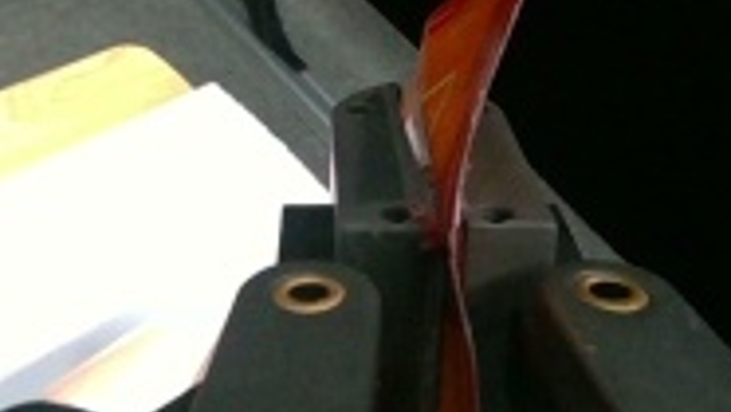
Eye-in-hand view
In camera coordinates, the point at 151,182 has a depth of 485 millimeters.
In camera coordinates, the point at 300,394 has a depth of 62 millimeters.
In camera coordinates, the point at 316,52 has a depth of 1577 millimeters.
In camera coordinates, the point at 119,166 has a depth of 481 millimeters.
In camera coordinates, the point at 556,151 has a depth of 1408 millimeters.
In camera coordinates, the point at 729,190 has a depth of 1231 millimeters.
